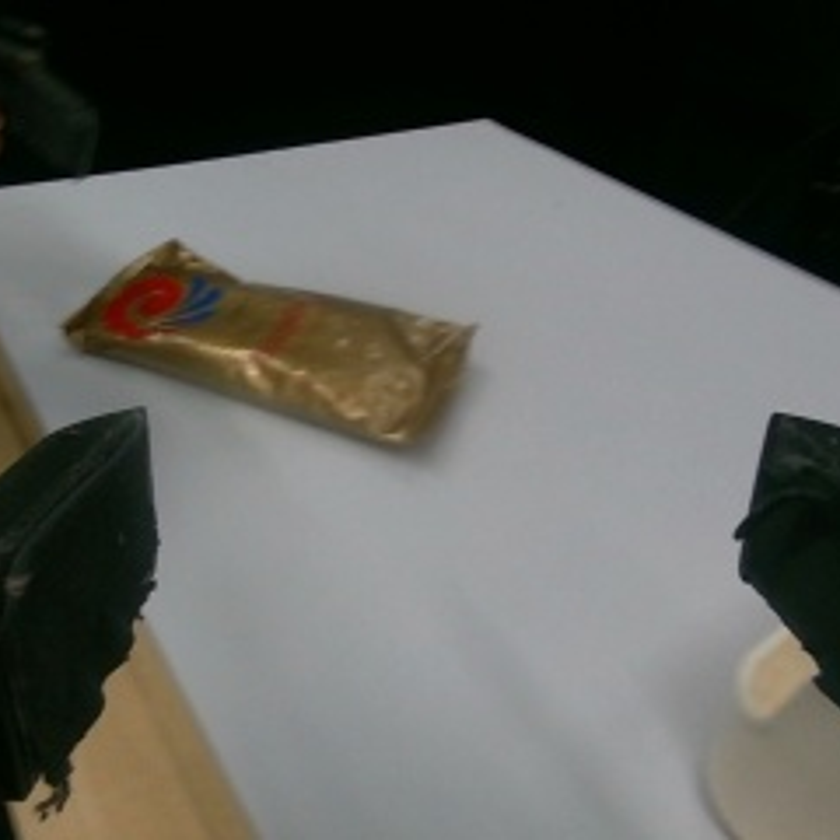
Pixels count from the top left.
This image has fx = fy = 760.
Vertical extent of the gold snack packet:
1.1 inches
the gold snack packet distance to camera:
14.1 inches
